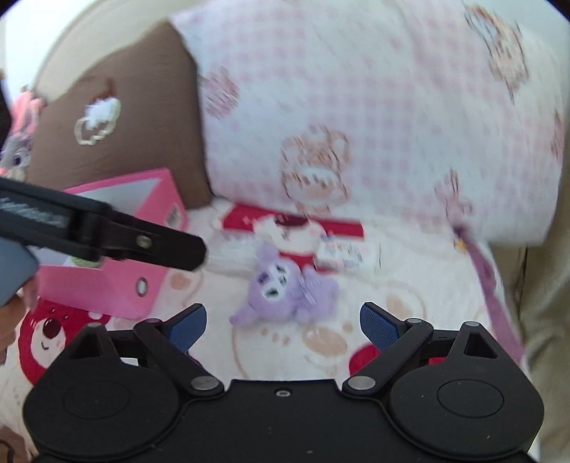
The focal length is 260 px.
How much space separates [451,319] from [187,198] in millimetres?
456

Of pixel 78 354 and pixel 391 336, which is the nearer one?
pixel 78 354

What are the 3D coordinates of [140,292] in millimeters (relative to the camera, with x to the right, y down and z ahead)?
(-183, 59, 306)

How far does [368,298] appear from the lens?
0.302m

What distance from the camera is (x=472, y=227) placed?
344mm

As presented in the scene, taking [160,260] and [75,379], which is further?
[160,260]

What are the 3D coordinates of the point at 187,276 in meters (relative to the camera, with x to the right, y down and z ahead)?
(-0.135, 0.042, 0.361)

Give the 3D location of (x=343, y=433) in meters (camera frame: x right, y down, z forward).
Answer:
(0.012, 0.036, 0.040)

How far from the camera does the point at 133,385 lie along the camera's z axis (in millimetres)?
49

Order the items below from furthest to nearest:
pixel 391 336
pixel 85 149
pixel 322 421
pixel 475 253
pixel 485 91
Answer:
pixel 85 149, pixel 475 253, pixel 485 91, pixel 391 336, pixel 322 421

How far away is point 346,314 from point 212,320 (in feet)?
0.521

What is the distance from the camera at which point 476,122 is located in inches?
10.30

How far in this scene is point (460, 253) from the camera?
32.4cm

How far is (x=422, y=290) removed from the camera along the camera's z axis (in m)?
0.296

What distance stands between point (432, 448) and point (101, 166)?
57.3 centimetres

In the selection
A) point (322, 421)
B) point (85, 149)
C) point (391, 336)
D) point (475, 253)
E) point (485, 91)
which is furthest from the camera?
point (85, 149)

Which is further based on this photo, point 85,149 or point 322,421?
point 85,149

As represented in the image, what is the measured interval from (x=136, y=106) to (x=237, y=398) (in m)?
0.476

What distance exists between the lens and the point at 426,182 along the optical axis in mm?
337

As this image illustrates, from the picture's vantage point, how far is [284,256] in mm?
369

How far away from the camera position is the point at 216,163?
0.416 metres

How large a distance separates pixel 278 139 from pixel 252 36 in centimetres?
16.2

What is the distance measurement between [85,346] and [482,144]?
17.42 inches
